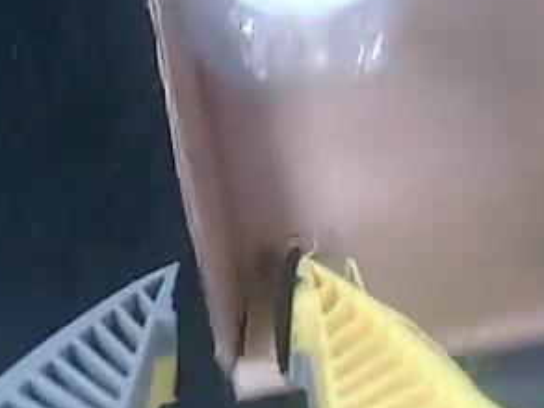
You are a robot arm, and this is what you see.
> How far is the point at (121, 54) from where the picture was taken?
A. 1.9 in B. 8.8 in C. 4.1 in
B.
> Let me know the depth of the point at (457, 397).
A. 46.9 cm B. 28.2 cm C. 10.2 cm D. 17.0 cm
C.
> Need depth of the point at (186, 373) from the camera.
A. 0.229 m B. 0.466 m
A.
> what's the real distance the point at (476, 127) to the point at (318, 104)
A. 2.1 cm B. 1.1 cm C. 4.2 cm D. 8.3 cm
C.
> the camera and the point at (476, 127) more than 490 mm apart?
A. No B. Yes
A.
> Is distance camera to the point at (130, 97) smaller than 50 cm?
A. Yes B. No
A.
